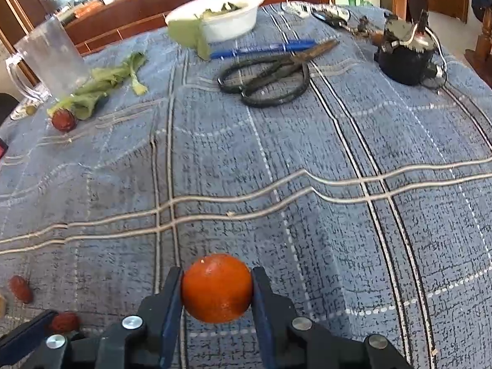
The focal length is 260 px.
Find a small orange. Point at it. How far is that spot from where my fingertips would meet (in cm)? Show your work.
Where the fingertips would meet: pixel (216, 281), depth ≈ 12.9 cm
Small orange: pixel (216, 286), depth ≈ 10.1 cm
Ahead = object depth - fingertip depth = 10.1 - 12.9 = -2.8 cm
Right of the fingertips ≈ 0.0 cm
Down from the fingertips ≈ -0.6 cm
Total distance = sqrt(ahead^2 + right^2 + down^2) = sqrt((-2.8)^2 + 0.0^2 + (-0.6)^2) = 2.9 cm
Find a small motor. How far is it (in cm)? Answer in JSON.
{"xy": [405, 52], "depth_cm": 15.7}
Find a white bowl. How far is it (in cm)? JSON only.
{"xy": [228, 26], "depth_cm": 28.1}
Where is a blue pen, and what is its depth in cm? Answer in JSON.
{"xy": [305, 43], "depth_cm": 25.6}
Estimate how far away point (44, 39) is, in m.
0.25
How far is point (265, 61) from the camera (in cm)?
25.6
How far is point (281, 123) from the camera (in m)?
0.20
